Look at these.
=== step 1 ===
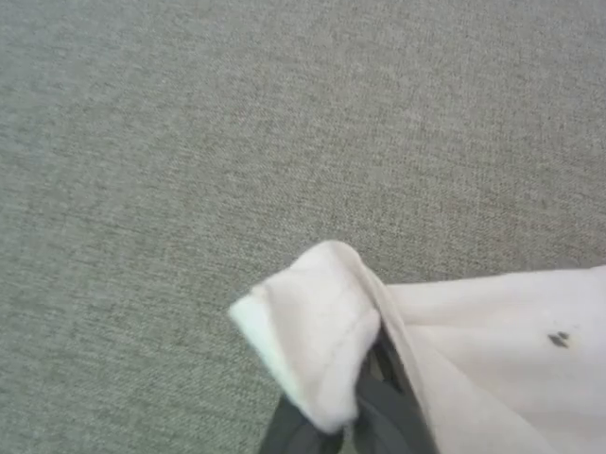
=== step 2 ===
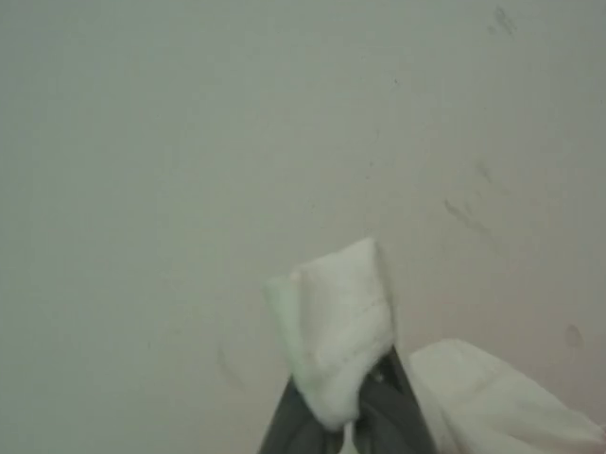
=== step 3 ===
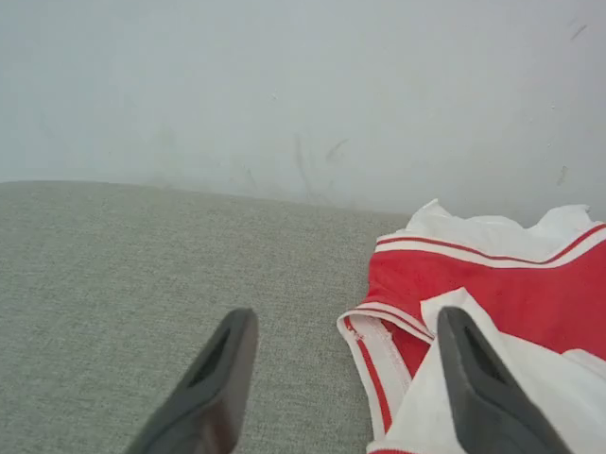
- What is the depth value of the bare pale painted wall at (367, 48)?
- 42.6 cm
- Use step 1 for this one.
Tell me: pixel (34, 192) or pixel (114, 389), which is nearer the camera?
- pixel (114, 389)
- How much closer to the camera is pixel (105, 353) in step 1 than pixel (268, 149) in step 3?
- 38.1 cm
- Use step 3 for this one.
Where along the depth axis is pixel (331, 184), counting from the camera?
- 51.3 cm
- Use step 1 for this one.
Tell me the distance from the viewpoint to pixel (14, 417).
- 12.2 cm
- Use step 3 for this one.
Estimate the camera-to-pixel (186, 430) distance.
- 7.4 cm
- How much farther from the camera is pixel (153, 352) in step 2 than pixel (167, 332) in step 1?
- 11.4 cm
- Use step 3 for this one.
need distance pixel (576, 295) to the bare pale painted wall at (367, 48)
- 28.3 cm
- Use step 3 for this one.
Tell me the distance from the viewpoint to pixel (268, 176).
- 52.8 cm
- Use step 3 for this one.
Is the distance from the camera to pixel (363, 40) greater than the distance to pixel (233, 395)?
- yes
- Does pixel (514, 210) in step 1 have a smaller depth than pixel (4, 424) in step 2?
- yes
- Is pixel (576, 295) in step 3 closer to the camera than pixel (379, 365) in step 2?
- no
